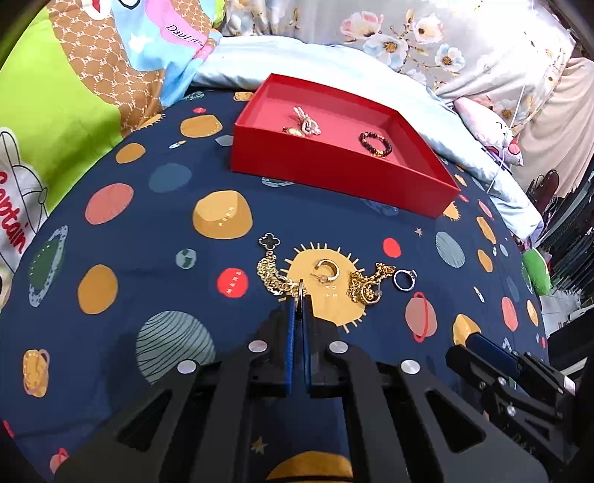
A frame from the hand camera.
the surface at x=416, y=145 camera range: 0.29 m
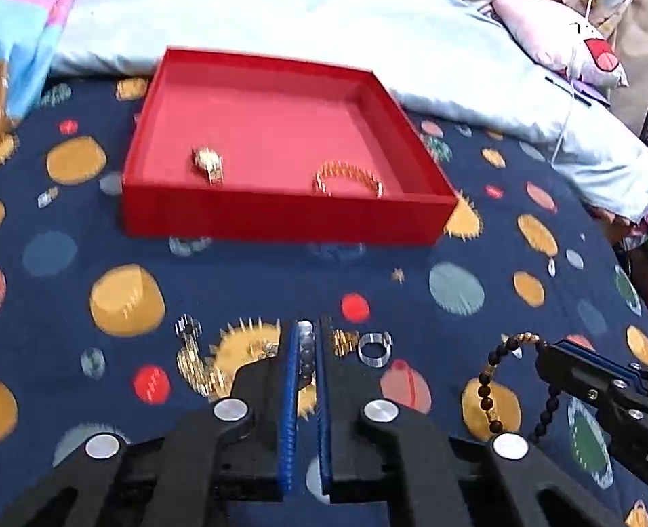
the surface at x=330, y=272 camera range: 0.29 m
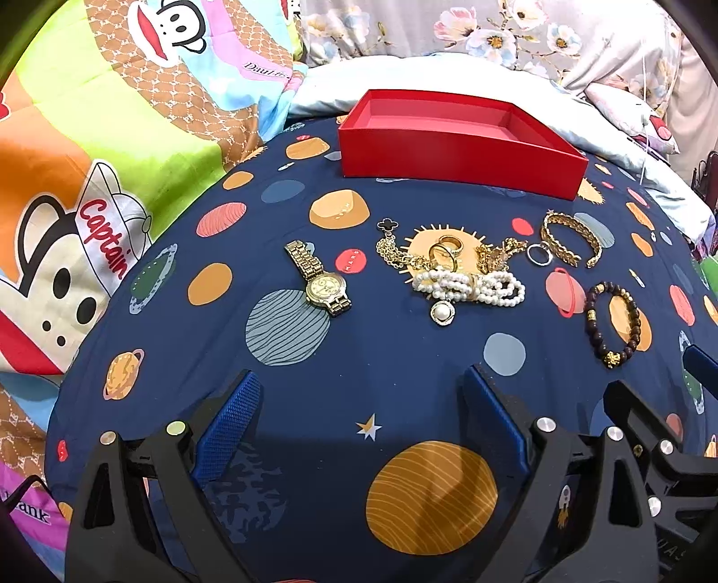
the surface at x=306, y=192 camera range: 0.23 m
